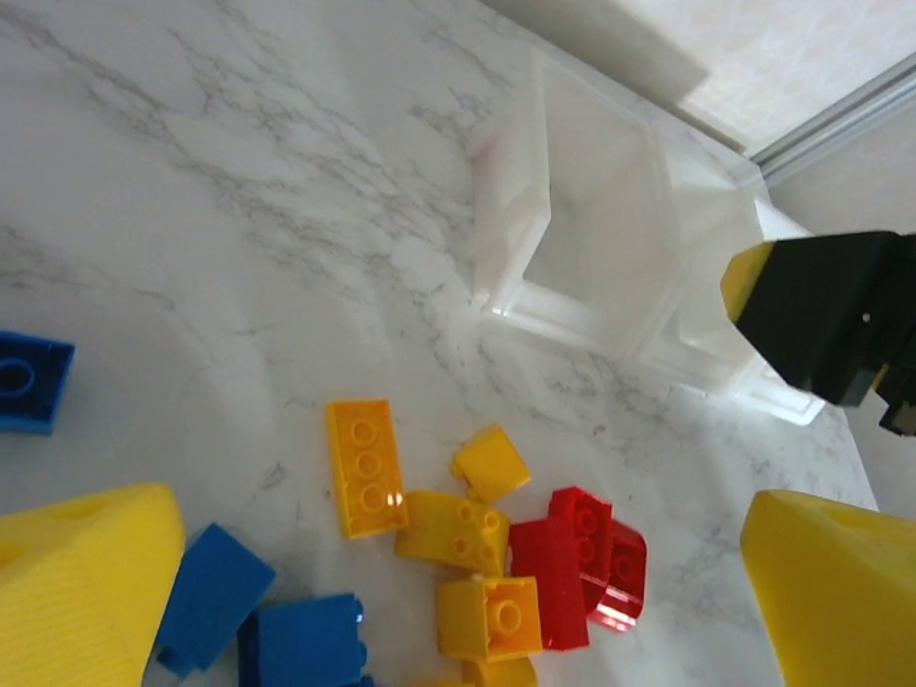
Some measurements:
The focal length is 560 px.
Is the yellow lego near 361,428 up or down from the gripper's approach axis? down
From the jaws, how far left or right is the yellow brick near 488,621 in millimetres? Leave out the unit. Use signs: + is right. 12
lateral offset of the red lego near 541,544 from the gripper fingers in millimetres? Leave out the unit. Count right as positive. 42
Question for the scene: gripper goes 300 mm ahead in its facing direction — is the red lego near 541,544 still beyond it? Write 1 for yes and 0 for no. 0
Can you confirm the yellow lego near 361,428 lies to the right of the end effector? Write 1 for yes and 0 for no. 0
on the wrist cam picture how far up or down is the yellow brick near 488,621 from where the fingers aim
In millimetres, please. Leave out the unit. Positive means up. -157
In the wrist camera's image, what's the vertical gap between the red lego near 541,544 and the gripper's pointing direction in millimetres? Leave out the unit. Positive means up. -165
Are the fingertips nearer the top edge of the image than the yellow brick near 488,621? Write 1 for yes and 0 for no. 1
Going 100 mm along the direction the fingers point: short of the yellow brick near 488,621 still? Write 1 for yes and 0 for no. 0
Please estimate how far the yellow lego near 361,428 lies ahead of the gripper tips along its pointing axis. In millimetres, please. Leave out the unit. 150
